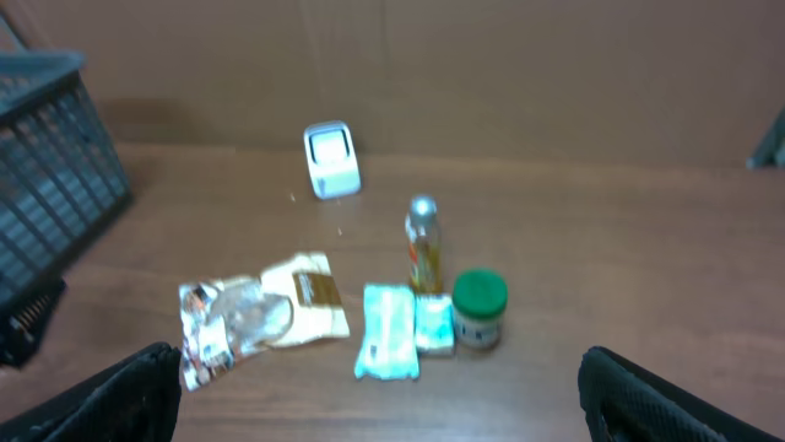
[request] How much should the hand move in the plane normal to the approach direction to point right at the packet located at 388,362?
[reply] Left: 0.3 cm, down: 29.7 cm
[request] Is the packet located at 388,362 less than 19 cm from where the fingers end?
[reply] No
